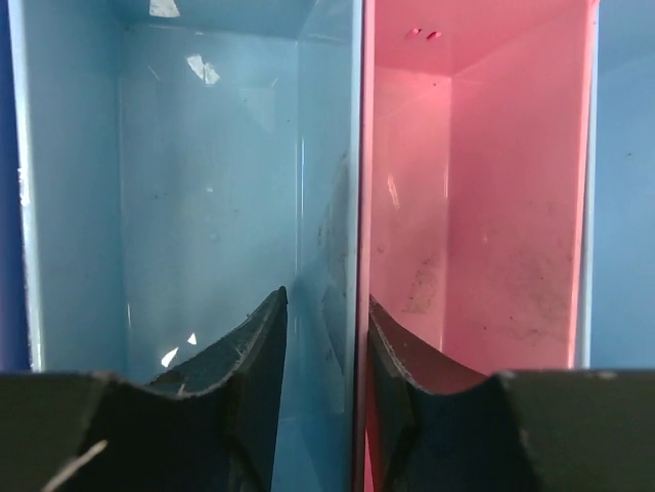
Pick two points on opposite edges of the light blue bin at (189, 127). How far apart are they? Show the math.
True size: about 9.4 cm
Edges: (26, 246), (356, 246)
Size in pixels = 356 - 26 = 330 px
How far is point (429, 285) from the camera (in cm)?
20.1
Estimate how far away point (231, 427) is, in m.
0.066
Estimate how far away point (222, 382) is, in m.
0.067
